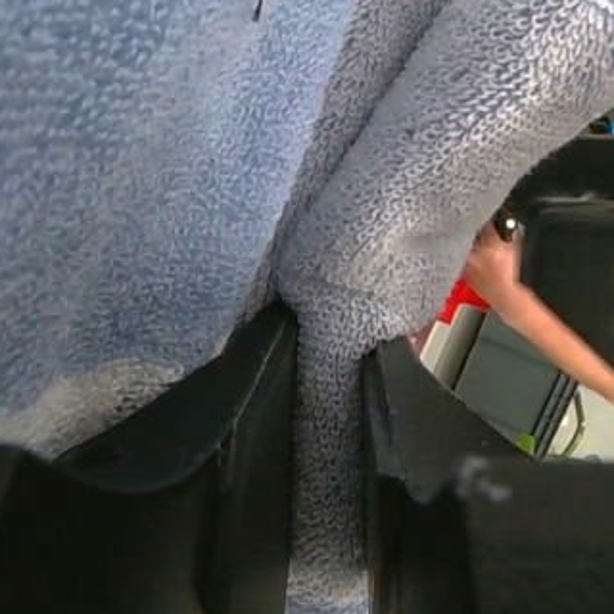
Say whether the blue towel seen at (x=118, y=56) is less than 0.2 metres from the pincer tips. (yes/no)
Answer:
Yes.
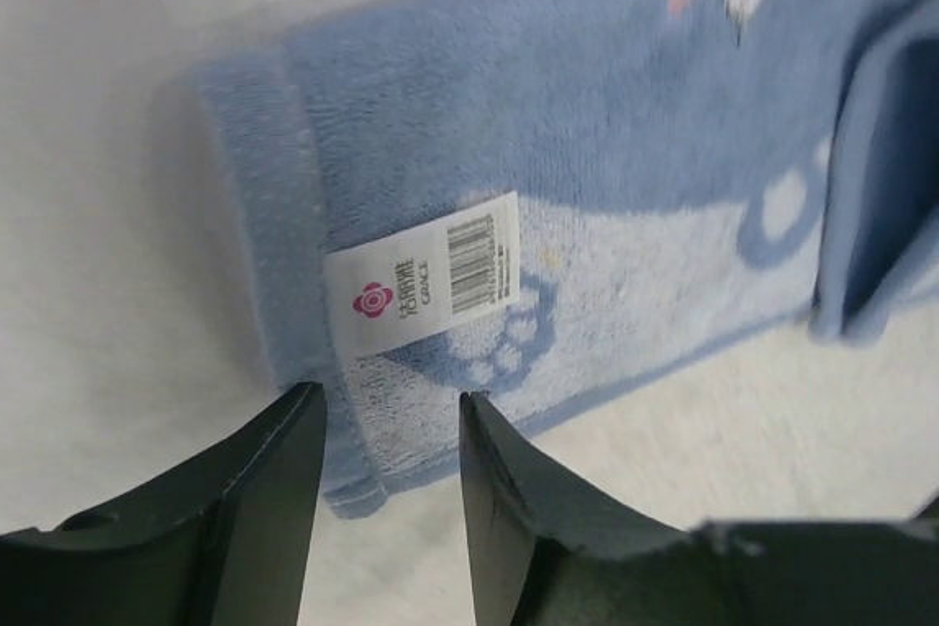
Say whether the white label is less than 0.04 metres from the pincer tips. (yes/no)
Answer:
Yes.
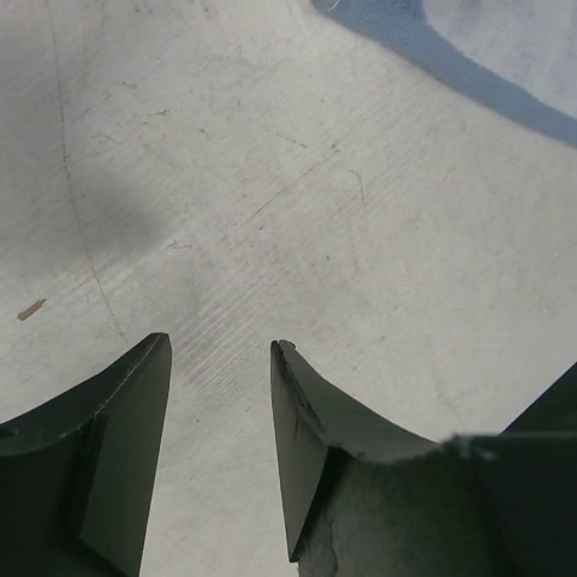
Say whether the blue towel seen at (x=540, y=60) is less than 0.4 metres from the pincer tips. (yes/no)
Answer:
Yes.
